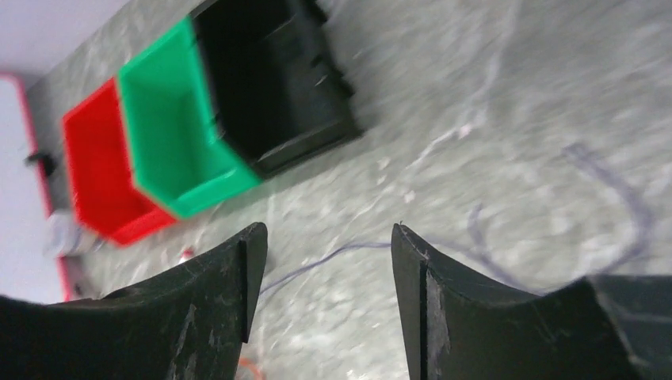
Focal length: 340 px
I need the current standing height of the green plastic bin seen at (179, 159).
about 7.9 centimetres
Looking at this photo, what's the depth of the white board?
about 49.5 centimetres
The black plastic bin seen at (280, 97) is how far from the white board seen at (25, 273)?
about 46.4 centimetres
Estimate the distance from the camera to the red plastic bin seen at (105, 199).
about 43.7 centimetres
